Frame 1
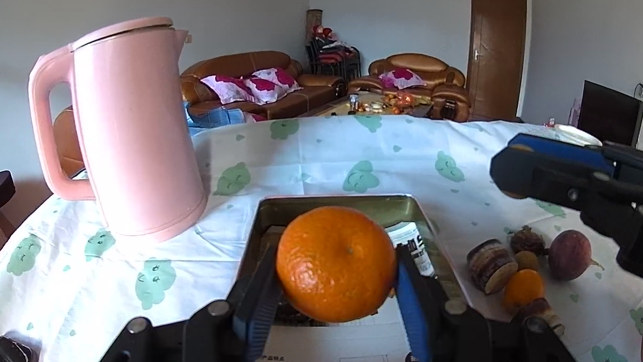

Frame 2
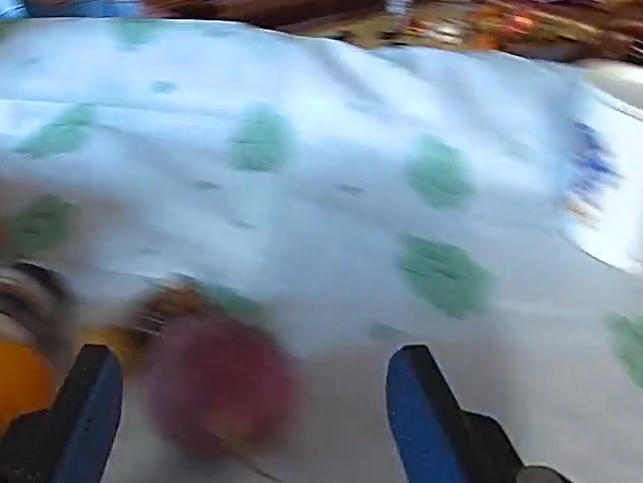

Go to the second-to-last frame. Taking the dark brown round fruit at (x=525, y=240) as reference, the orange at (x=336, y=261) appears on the left side in the photo.
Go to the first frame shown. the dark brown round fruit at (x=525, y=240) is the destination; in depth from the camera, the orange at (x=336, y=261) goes farther
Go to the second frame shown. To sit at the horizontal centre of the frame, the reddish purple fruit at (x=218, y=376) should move right.
